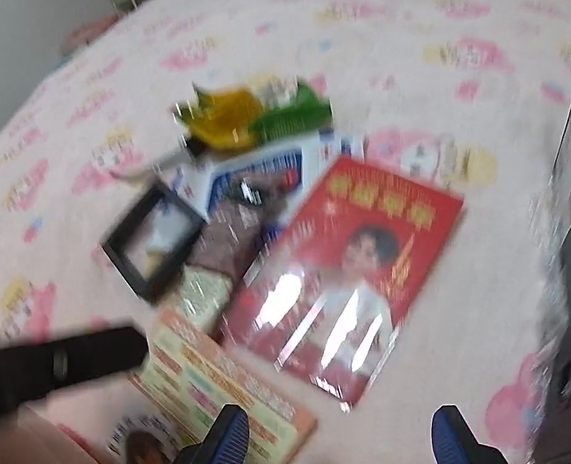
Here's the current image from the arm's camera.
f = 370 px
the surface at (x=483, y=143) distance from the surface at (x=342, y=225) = 131 millimetres
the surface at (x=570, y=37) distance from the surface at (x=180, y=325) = 561 millimetres
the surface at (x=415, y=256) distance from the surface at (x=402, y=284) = 18 millimetres
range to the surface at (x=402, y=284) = 188 millimetres
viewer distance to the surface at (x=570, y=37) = 344 millimetres
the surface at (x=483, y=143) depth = 243 millimetres
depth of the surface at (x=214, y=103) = 294 millimetres
